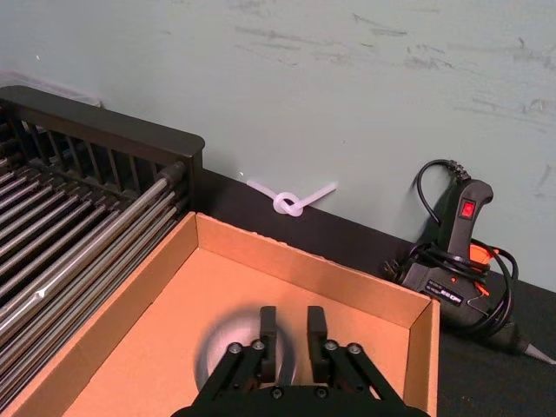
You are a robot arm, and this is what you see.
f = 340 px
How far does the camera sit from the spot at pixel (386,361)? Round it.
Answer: 0.24 m.
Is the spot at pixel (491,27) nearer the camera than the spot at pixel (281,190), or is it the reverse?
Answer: The spot at pixel (491,27).
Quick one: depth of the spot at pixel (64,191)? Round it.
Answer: 0.33 m.
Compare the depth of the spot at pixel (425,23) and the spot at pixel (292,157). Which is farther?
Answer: The spot at pixel (292,157).
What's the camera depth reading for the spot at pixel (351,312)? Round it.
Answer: 0.27 m.
